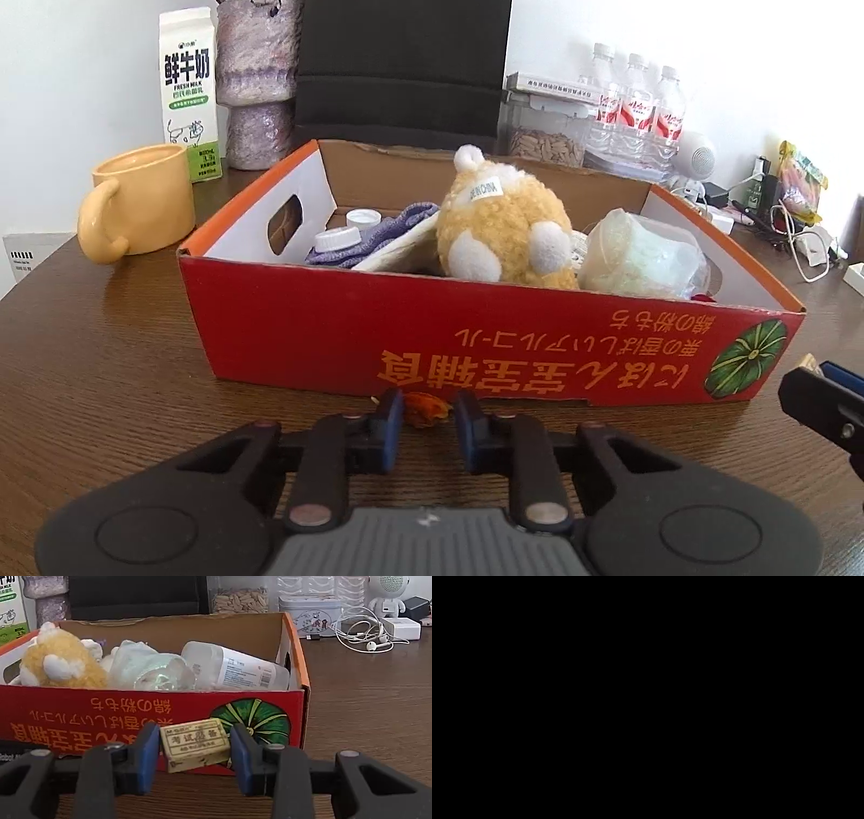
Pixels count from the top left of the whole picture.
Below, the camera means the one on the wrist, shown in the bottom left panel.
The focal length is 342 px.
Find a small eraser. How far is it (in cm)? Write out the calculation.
Position in the image: (194, 744)
Edges: (192, 722), (200, 767)
Apparent size = sqrt((200 - 192)^2 + (767 - 722)^2) = 46 px
Physical size: about 1.8 cm
Distance = focal length * physical size / apparent size = 342 * 1.8 / 46 = 13.4 cm
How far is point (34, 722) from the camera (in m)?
0.251
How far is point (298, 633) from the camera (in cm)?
53.8
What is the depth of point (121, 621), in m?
0.453
